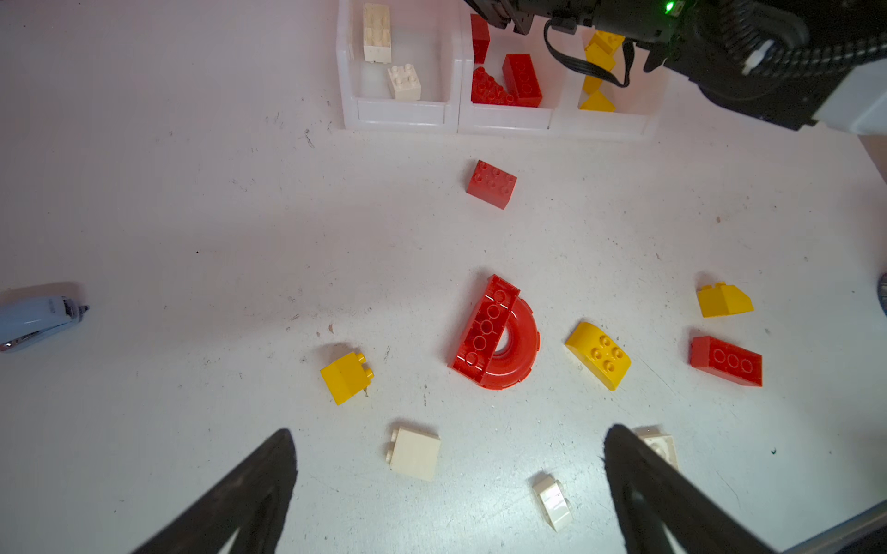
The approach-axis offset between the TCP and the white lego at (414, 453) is 110 mm.
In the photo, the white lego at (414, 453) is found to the left of the gripper.
